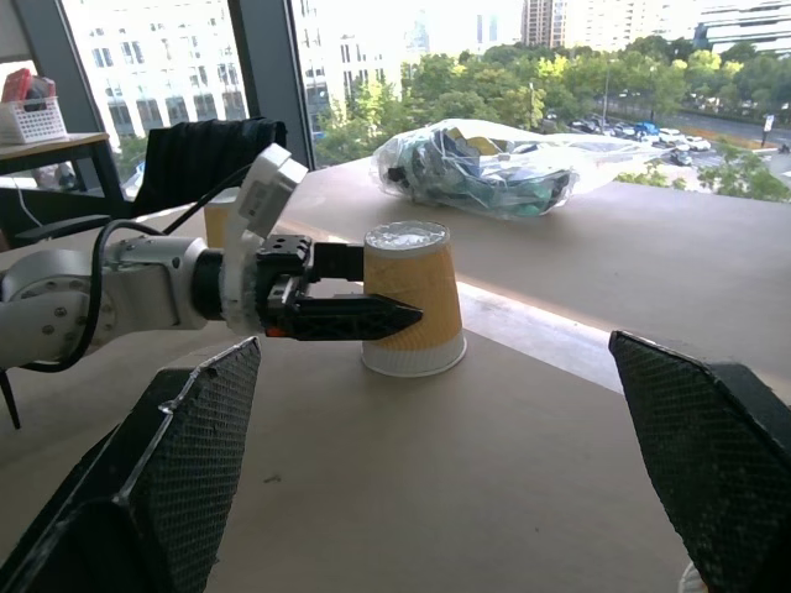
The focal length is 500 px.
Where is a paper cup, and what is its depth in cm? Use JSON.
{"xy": [408, 253], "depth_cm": 28.9}
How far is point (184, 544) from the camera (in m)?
0.068
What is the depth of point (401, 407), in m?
0.293
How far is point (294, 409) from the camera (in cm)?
29.8
